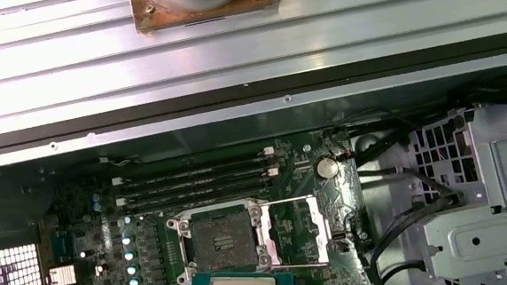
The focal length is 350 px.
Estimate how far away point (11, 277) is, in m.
0.27
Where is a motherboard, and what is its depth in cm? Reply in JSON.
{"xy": [129, 230], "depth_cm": 34.5}
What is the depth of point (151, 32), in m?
0.38
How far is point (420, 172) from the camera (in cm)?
34.8
